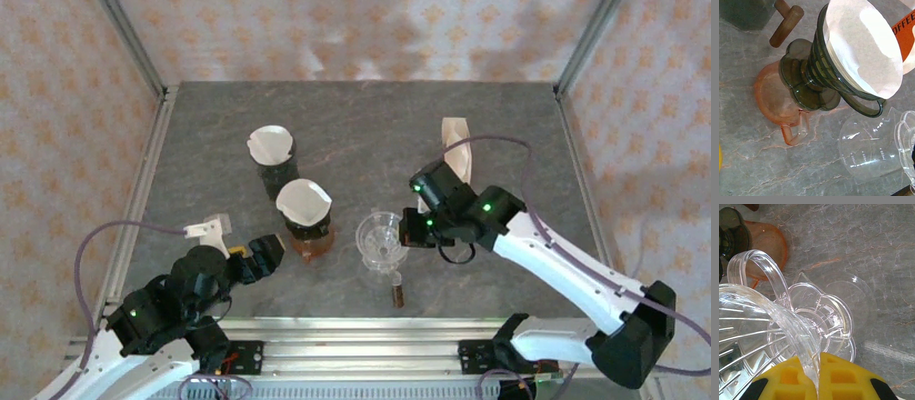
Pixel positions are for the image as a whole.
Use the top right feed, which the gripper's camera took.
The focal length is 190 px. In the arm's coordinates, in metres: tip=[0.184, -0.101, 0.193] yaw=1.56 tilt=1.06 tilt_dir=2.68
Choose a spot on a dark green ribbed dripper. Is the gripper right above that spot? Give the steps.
Dark green ribbed dripper: at (821, 78)
Where the gripper would land: (721, 163)
Gap right in the picture ≈ 0.048 m
Gap up in the picture ≈ 0.074 m
Picture right, in the arm's axes = (cos(yaw), sin(yaw)) = (cos(1.56), sin(1.56)) = (0.011, 1.000)
Picture up, in the arm's axes = (-sin(yaw), cos(yaw)) = (-1.000, 0.011)
Move = gap right * picture right + gap up * picture up = 0.048 * (0.011, 1.000) + 0.074 * (-1.000, 0.011) = (-0.073, 0.049) m
Goal = tip + move = (0.184, -0.101) + (-0.073, 0.049) = (0.111, -0.052) m
Distance to move = sqrt((-0.073)^2 + 0.049^2) = 0.088 m
Lined up (within 0.02 m)? 0.088 >= 0.02, so no
